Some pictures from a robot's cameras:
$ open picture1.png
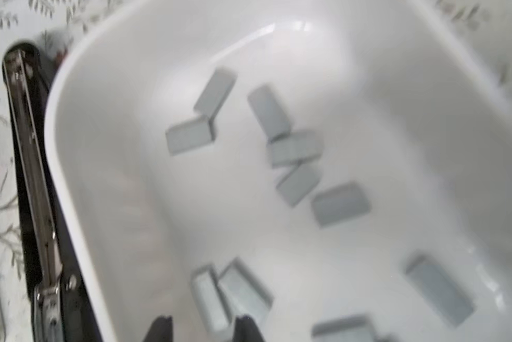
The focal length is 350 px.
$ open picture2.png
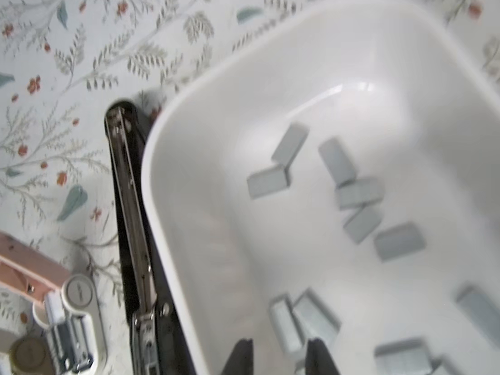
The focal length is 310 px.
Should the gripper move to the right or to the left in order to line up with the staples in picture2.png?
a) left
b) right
b
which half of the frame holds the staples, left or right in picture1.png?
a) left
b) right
b
